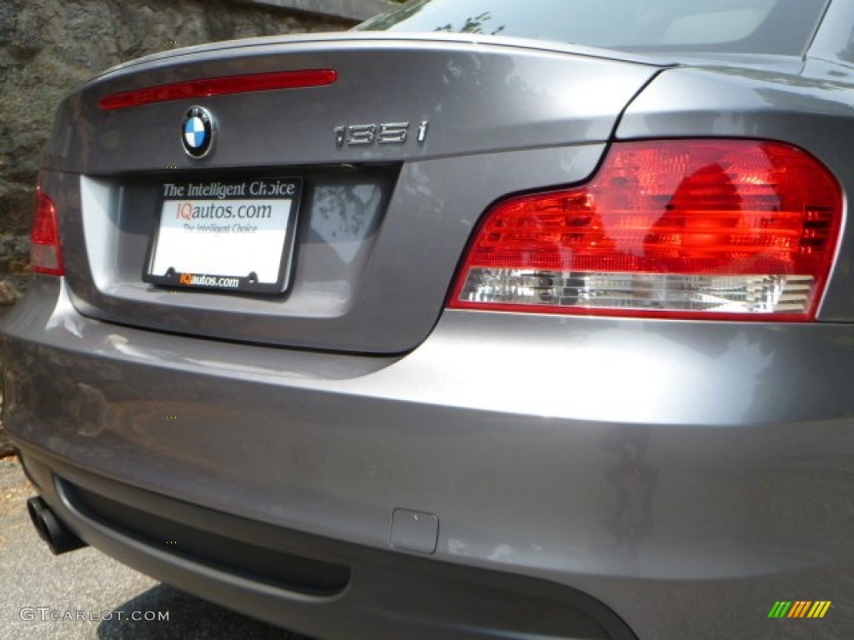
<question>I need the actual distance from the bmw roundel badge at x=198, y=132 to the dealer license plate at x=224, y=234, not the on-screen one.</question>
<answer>0.6 ft.</answer>
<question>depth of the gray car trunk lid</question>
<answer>7.0 ft.</answer>
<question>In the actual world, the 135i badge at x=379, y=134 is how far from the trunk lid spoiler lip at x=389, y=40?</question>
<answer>0.5 ft.</answer>
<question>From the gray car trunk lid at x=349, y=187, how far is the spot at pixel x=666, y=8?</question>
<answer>2.6 ft.</answer>
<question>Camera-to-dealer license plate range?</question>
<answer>7.6 ft.</answer>
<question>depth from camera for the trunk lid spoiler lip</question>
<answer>6.8 ft.</answer>
